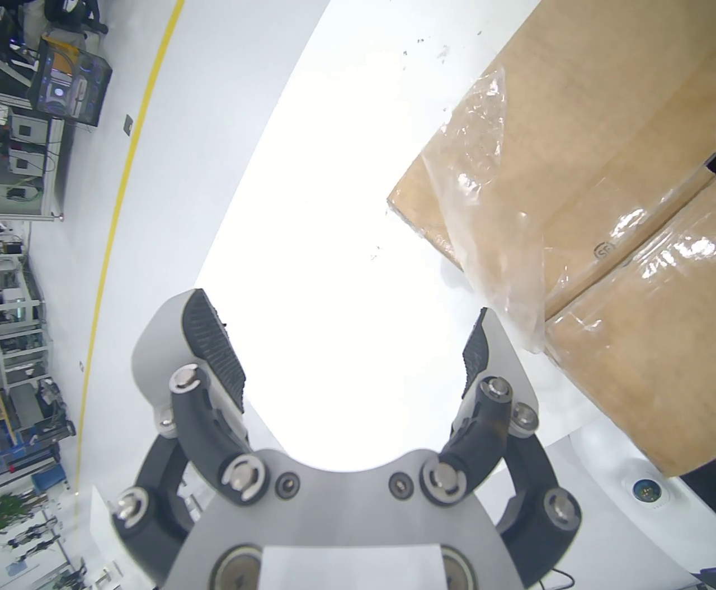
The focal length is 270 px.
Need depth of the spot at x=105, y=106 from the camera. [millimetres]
1843
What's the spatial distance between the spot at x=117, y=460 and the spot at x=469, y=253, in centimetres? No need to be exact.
414
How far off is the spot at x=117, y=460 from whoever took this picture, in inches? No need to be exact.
109
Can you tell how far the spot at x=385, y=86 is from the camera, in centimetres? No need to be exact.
33
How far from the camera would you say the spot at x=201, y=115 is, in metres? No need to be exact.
1.36
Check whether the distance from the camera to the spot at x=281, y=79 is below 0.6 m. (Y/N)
N
